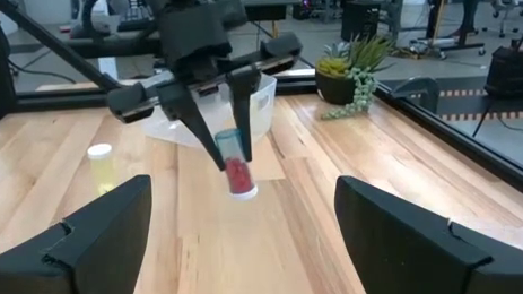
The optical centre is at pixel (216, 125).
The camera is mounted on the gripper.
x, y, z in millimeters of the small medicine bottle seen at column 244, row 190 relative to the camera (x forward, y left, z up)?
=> (337, -29, -58)
